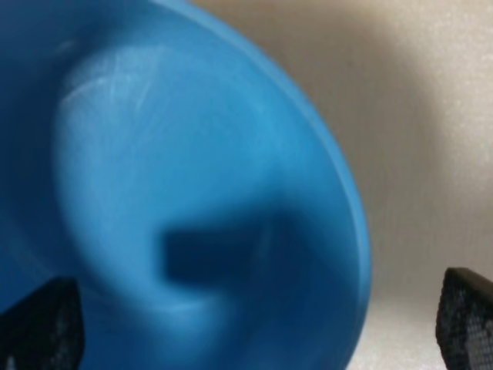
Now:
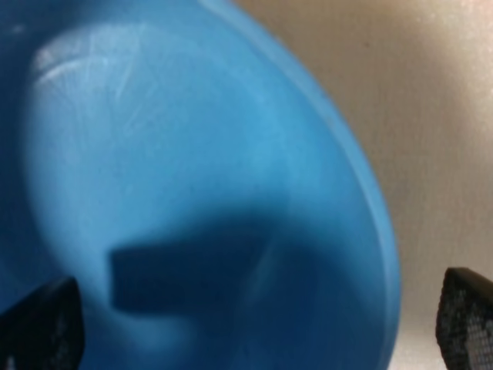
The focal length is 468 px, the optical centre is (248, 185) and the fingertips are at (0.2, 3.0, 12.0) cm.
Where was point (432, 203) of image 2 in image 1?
[409, 200]
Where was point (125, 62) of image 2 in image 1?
[144, 78]
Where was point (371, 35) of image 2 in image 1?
[354, 56]
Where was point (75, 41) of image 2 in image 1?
[103, 60]
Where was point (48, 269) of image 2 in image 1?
[72, 260]
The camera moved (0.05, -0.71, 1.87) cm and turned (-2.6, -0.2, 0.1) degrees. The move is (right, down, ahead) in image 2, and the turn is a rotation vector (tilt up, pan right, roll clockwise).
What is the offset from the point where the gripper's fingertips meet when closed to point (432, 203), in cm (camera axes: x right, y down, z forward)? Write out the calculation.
Same point in image 1: (409, 200)
Lens distortion: small
Corrected for the turn = (409, 200) rotated by (2.6, 0.2, -0.1) degrees = (411, 178)
Parallax in y = 178 − 203 = -25 px
Pixels from centre = 178 − 185 = -7 px
Depth = (focal length × move down − pixels from centre × move ahead) ÷ parallax = (468 × (-0.71) − (-7) × 1.87) ÷ (-25) = (-332.28 − (-13.09)) ÷ (-25) = -319.19 ÷ (-25) = 12.8 cm
Right of the camera = (x − centre x) × depth ÷ focal length = (432 − 248) × 12.8 ÷ 468 = 5.0 cm
Down from the camera = (y − centre y) × depth ÷ focal length = (203 − 185) × 12.8 ÷ 468 = 0.5 cm
From the fingertips = (right, down, depth) − fingertips = (5.0, 0.5, 12.8) − (0.2, 3.0, 12.0) = (4.8, -2.5, 0.8) cm
Between the fingers? no
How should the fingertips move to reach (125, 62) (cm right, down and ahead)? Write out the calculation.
Same point in image 1: (144, 78)
Lens distortion: small
Corrected for the turn = (144, 78) rotated by (2.6, 0.2, -0.1) degrees = (144, 56)
Parallax in x = 144 − 125 = 19 px
Pixels from centre = 144 − 248 = -104 px
Depth = (focal length × move right − pixels from centre × move ahead) ÷ parallax = (468 × 0.05 − (-104) × 1.87) ÷ 19 = (23.4 − (-194.48)) ÷ 19 = 217.88 ÷ 19 = 11.5 cm
Right of the camera = (x − centre x) × depth ÷ focal length = (125 − 248) × 11.5 ÷ 468 = -3.0 cm
Down from the camera = (y − centre y) × depth ÷ focal length = (62 − 185) × 11.5 ÷ 468 = -3.0 cm
From the fingertips = (right, down, depth) − fingertips = (-3.0, -3.0, 11.5) − (0.2, 3.0, 12.0) = (-3.2, -6.0, -0.5) cm
Between the fingers? no
